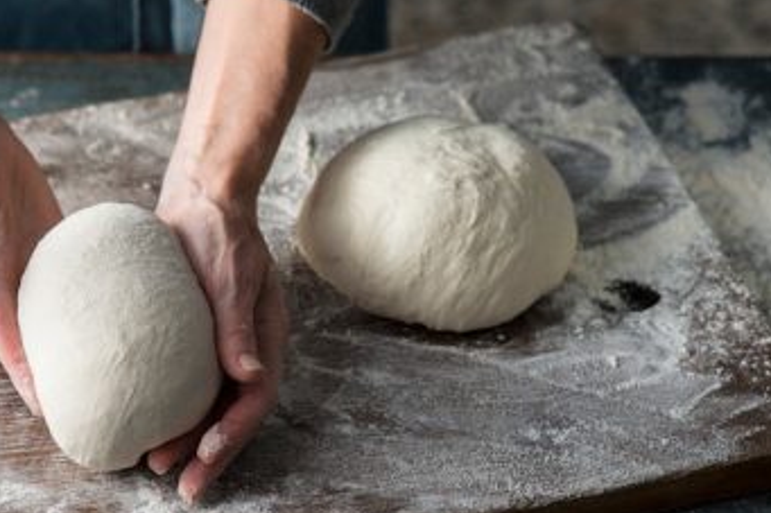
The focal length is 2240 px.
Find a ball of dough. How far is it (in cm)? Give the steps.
Position in the image: (439, 224)
Endpoints: (299, 218), (575, 231)
Size in pixels = √((575 - 299)² + (231 - 218)²) = 276 px
Actual size ≈ 17.5 cm
Distance from the camera = focal length × actual size / size in pixels = 2240 × 17.5 / 276 = 142.0 cm
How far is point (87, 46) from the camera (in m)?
1.700
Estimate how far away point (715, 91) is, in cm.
167.7
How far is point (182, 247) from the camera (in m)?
1.360
